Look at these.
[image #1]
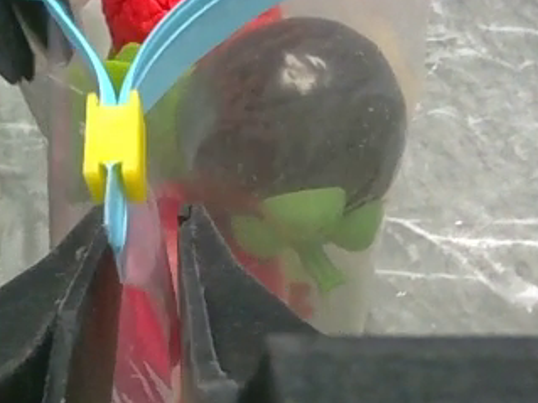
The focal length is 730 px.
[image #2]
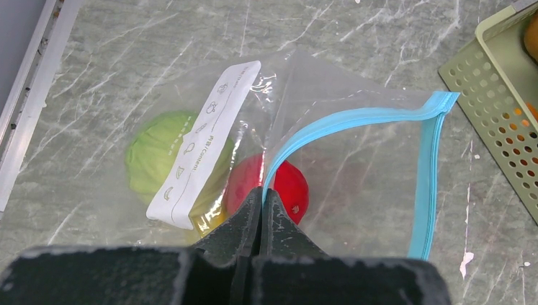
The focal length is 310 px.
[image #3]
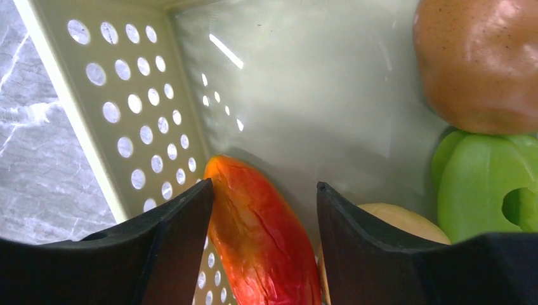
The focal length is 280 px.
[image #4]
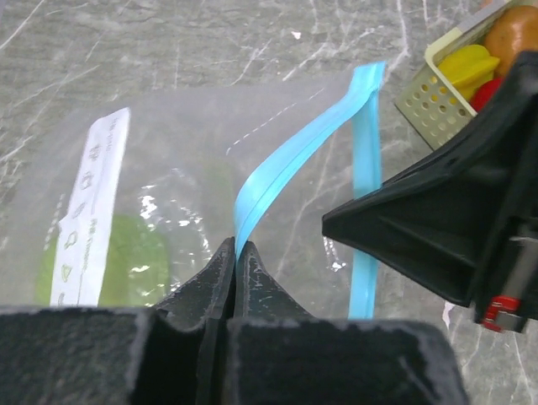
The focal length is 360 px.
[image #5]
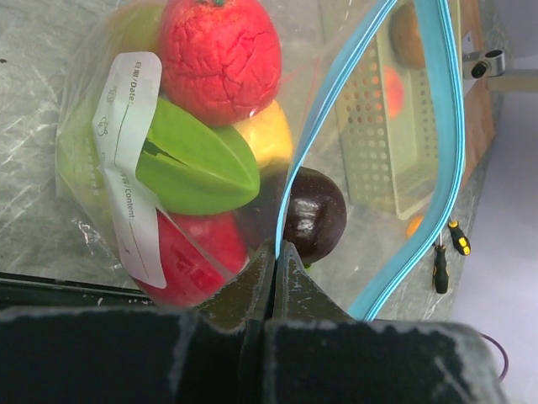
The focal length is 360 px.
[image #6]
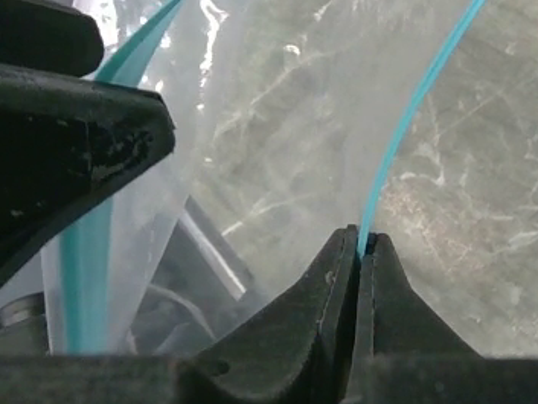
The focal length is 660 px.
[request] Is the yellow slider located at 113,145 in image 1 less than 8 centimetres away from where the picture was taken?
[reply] no
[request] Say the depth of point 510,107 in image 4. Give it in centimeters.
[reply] 12.6
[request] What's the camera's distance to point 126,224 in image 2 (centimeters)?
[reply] 32.4
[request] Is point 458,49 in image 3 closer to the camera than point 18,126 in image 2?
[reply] yes
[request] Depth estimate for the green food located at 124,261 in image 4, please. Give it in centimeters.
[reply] 31.5
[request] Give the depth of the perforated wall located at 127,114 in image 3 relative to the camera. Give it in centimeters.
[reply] 11.8
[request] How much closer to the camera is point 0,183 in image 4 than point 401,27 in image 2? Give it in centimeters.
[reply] 8.3
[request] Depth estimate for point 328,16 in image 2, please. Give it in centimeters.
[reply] 40.3
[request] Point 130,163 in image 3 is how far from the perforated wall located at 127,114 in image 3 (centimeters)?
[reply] 2.1
